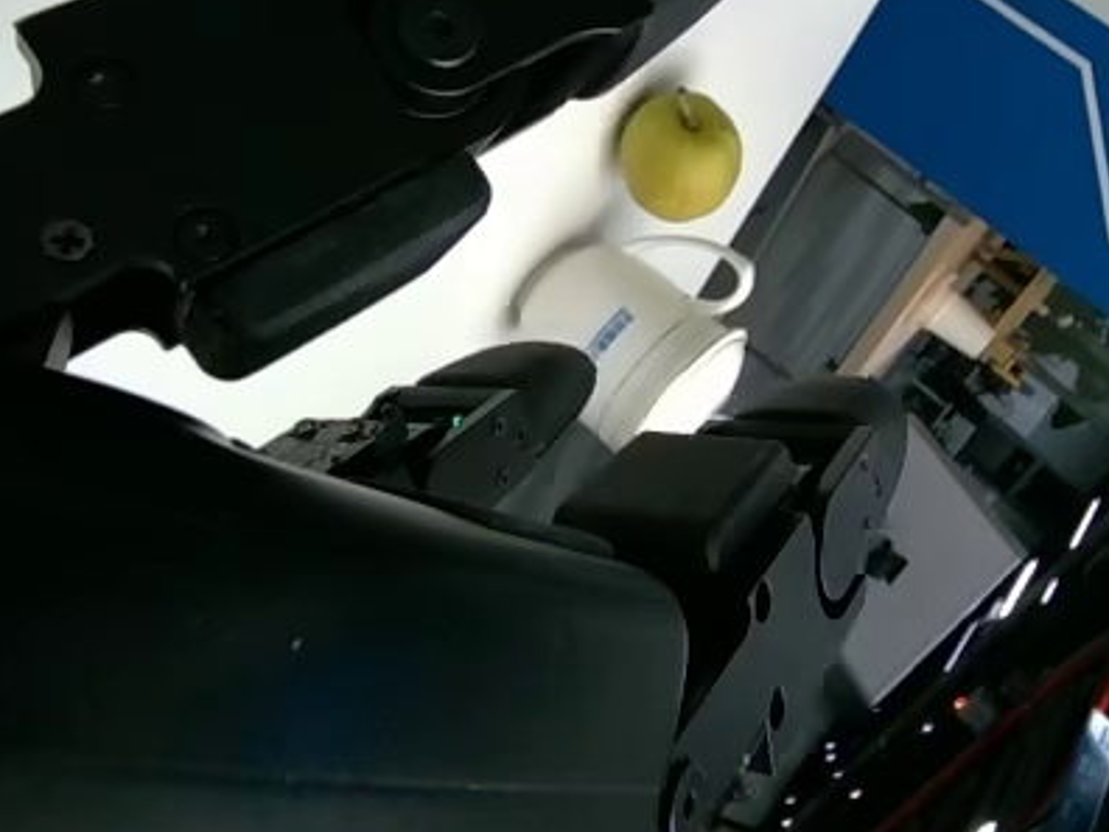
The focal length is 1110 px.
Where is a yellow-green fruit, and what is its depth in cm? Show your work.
Pixel: (679, 141)
Edges: (680, 91), (680, 219)
Size in pixels = 219 - 91 = 128 px
Physical size ≈ 6.7 cm
Depth = focal length · physical size / size in pixels = 1110 · 6.7 / 128 = 58.1 cm
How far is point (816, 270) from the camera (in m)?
3.54
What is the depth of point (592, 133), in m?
0.57
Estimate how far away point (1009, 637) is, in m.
4.79
